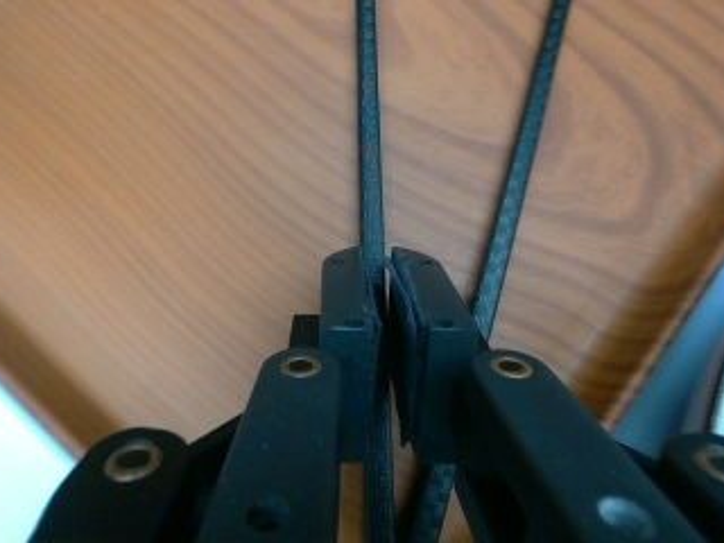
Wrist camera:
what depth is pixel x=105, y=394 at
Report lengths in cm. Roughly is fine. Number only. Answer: 10
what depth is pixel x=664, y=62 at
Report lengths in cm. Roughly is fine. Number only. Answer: 14
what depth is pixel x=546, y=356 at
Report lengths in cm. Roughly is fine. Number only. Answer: 11
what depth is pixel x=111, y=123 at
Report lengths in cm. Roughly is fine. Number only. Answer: 12
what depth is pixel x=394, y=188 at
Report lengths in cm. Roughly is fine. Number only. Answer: 12
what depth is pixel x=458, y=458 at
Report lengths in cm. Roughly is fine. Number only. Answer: 8
